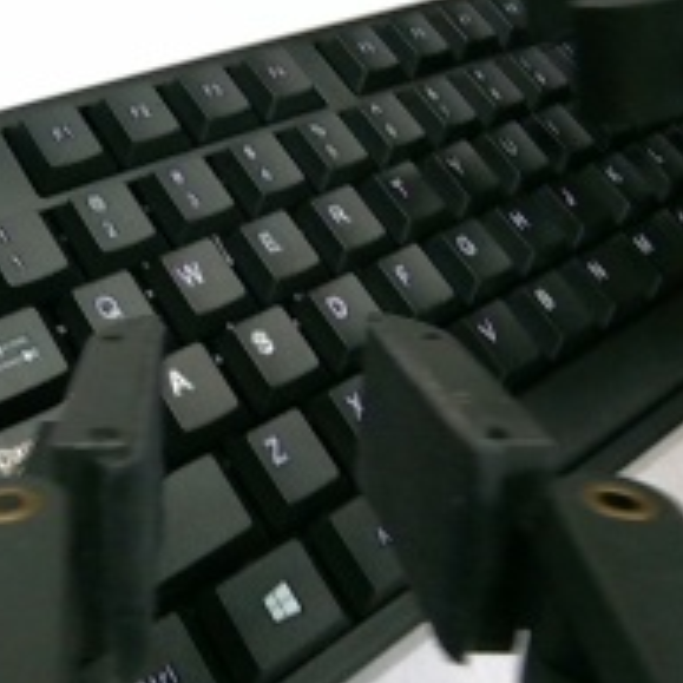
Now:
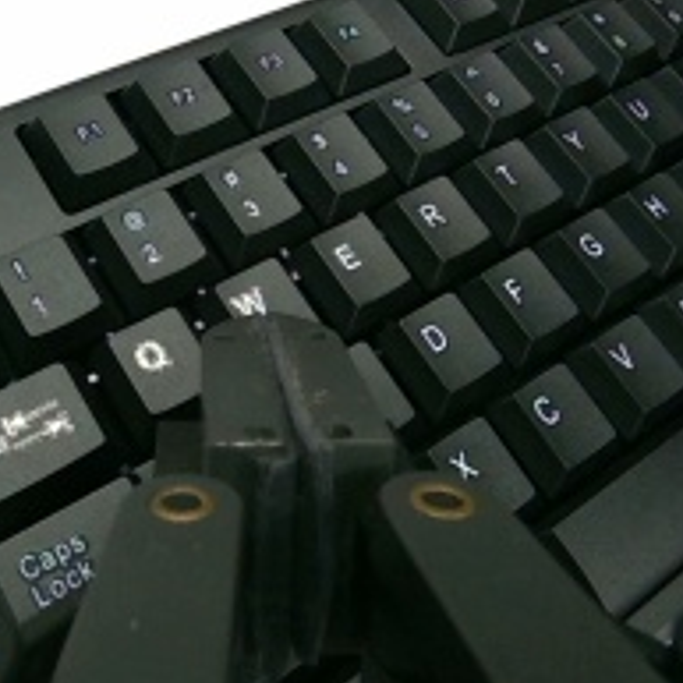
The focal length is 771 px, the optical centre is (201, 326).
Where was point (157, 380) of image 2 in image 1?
[111, 325]
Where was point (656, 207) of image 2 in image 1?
[520, 220]
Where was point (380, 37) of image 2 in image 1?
[302, 77]
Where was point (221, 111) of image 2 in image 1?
[170, 125]
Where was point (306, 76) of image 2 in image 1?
[241, 103]
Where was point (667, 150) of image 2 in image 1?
[531, 178]
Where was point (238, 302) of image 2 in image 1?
[181, 271]
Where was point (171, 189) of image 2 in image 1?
[129, 183]
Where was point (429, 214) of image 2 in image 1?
[337, 213]
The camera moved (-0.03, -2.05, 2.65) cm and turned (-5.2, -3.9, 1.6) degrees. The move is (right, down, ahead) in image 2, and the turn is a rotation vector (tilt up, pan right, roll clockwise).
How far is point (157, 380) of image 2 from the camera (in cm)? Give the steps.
In image 1: (111, 325)
Lens distortion: small
Corrected for the turn = (111, 325) rotated by (5.2, 3.9, -1.6) degrees = (163, 257)
Parallax in y = 257 - 380 = -123 px
Pixels from centre = 257 - 326 = -69 px
Depth = (focal length * move down - pixels from centre * move ahead) / parallax = (771 * (-2.05) - (-69) * 2.65) / (-123) = (-1580.55 - (-182.85)) / (-123) = -1397.7 / (-123) = 11.4 cm
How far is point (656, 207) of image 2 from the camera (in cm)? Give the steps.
In image 1: (520, 220)
Lens distortion: small
Corrected for the turn = (520, 220) rotated by (5.2, 3.9, -1.6) degrees = (585, 133)
Parallax in y = 133 - 207 = -74 px
Pixels from centre = 133 - 326 = -193 px
Depth = (focal length * move down - pixels from centre * move ahead) / parallax = (771 * (-2.05) - (-193) * 2.65) / (-74) = (-1580.55 - (-511.45)) / (-74) = -1069.1 / (-74) = 14.4 cm
